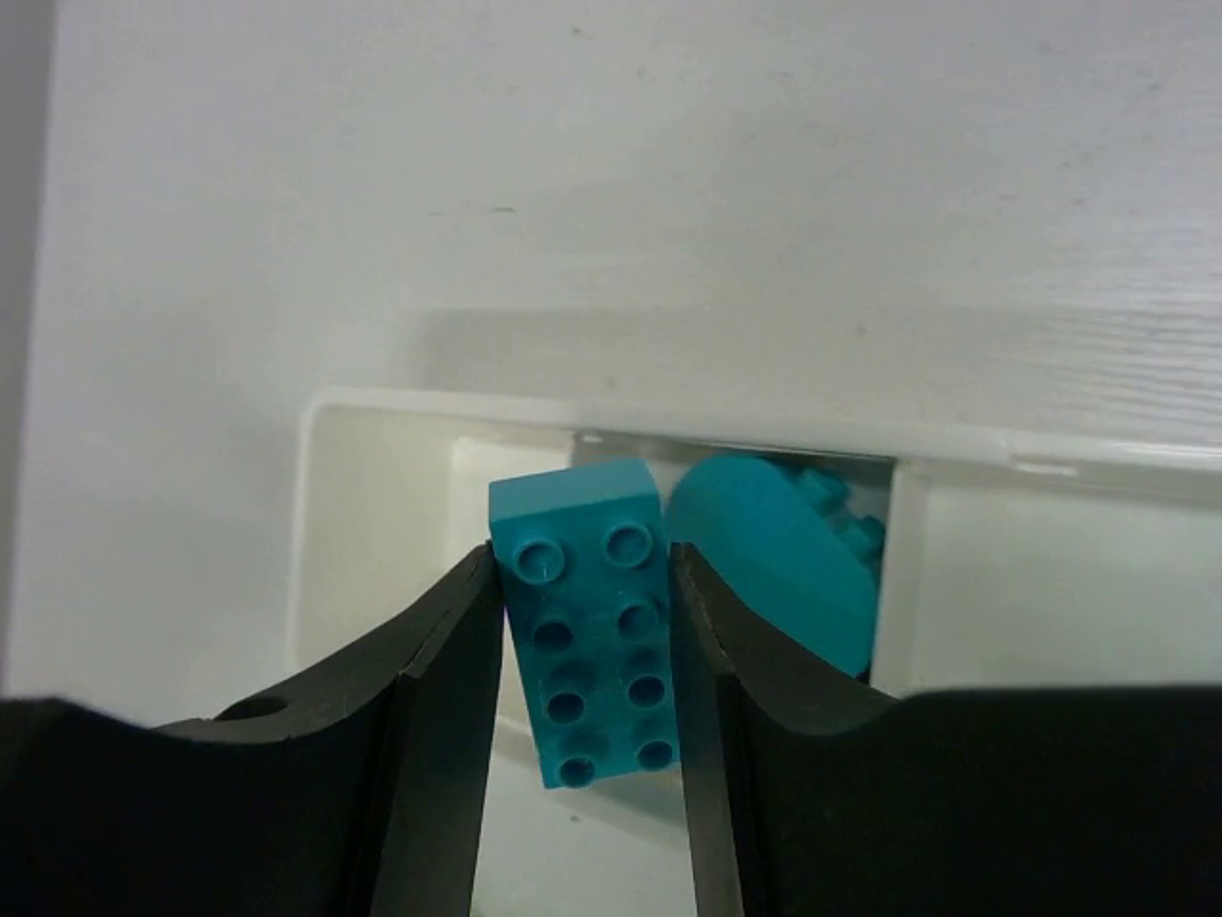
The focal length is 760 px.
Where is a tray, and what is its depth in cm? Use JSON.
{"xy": [384, 411], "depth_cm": 22.7}
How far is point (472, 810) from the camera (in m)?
0.11
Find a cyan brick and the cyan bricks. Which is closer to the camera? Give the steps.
Cyan brick: at (581, 650), depth ≈ 14.4 cm
Cyan bricks: at (774, 554), depth ≈ 18.0 cm
Comparison: 14.4 < 18.0
Closer: cyan brick
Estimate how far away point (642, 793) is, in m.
0.24
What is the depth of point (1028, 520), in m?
0.18
